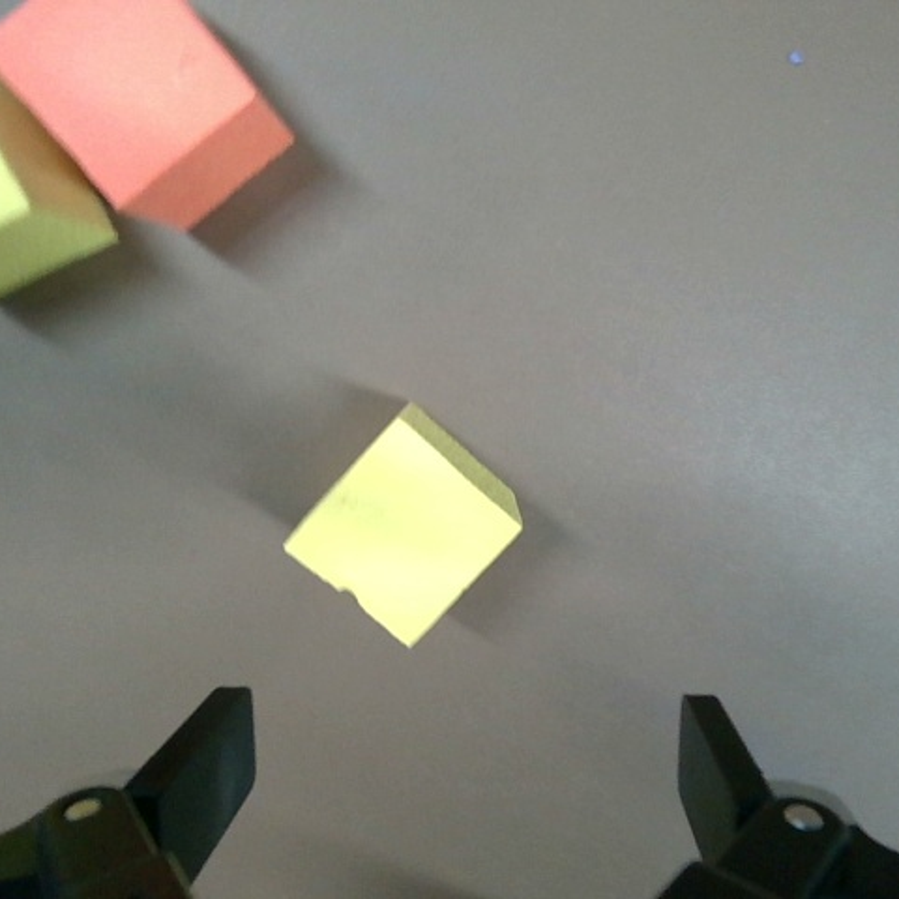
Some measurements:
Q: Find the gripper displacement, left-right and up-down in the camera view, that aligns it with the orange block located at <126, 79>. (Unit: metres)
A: Jog 0.112 metres left and 0.175 metres up.
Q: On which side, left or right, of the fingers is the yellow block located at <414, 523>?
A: Left, judging by the image.
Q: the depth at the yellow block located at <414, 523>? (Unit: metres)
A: Around 0.258 metres.
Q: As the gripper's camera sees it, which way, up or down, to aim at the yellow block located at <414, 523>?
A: Up from the camera's view.
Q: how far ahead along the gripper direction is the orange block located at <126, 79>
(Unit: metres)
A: About 0.078 metres.
